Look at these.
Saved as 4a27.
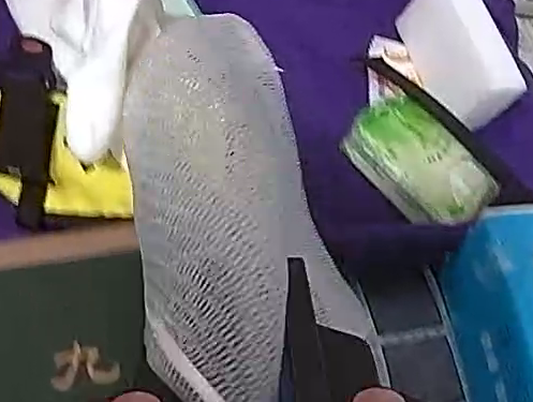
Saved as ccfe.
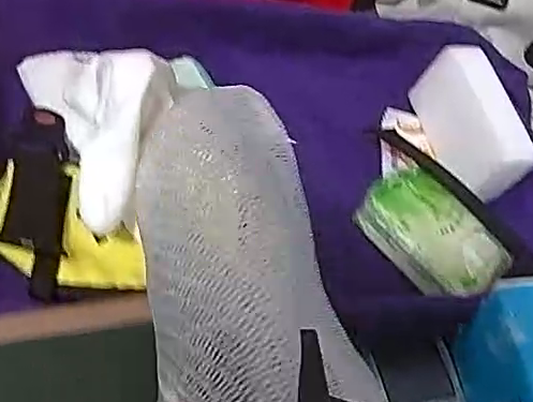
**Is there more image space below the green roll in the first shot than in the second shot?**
yes

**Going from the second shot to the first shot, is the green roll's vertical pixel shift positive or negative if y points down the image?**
negative

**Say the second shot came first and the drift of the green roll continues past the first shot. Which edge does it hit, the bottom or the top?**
the top

